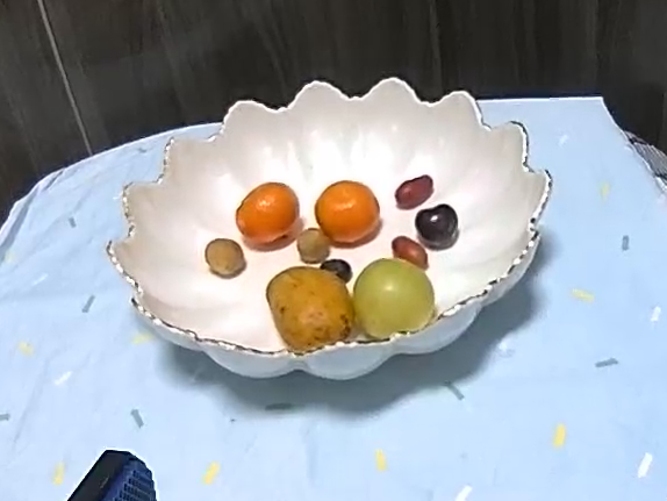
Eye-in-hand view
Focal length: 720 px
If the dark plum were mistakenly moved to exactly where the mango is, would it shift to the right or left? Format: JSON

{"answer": "left"}

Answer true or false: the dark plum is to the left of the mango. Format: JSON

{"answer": "false"}

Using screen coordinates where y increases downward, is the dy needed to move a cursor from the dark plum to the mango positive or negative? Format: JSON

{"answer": "positive"}

